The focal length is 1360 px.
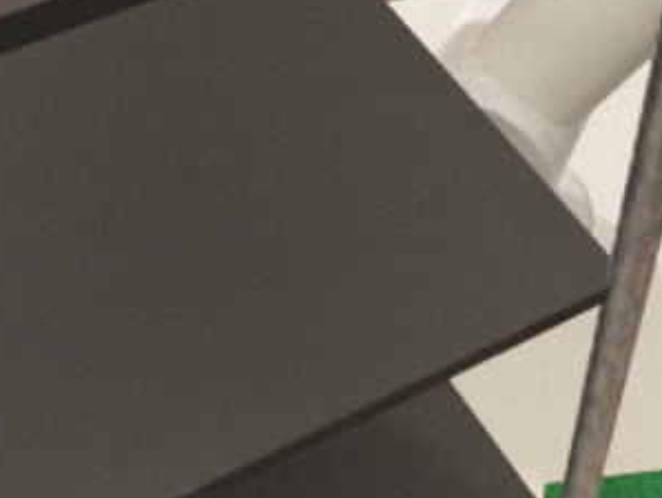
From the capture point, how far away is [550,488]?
65.0 cm

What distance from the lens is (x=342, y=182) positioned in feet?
1.29

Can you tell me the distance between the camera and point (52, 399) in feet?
1.14

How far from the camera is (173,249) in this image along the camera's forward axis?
1.242ft

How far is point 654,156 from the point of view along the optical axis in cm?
32.2
